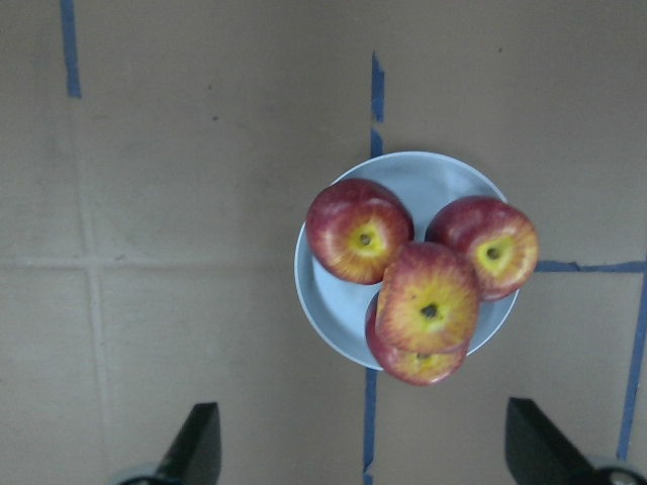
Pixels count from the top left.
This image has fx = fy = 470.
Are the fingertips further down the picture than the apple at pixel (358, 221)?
Yes.
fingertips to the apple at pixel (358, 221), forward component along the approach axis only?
15.6 centimetres.
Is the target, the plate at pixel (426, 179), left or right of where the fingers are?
My answer: right.
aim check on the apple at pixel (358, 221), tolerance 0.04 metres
no
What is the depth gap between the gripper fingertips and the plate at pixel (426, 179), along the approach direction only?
21.6 centimetres more.
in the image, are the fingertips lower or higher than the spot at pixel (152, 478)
The fingertips are higher in the image.
